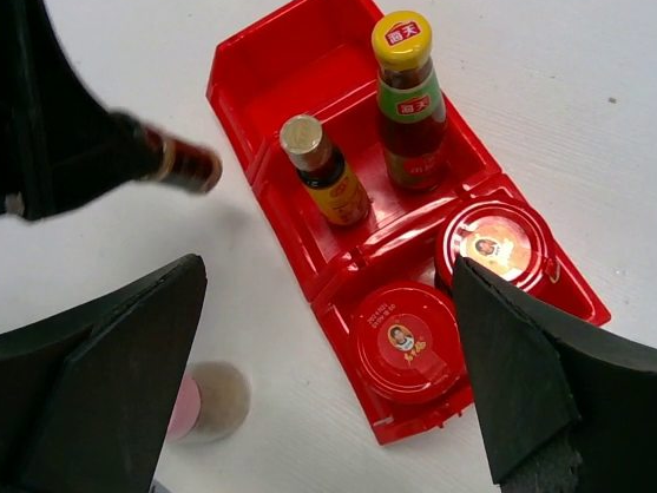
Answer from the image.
- Robot, how far forward along the gripper's pointing direction is the yellow cap at [400, 38] from your fingertips? Give it in millimetres. Number only.
= 153
- With respect to the gripper, is the yellow cap at [400, 38] located on the left or on the right?
= right
- does the yellow-capped bottle at [411, 100] fall within 69 mm of gripper tips
= no
- Do I correct left or right to get aligned with the red tray at [303, 61]?
= left
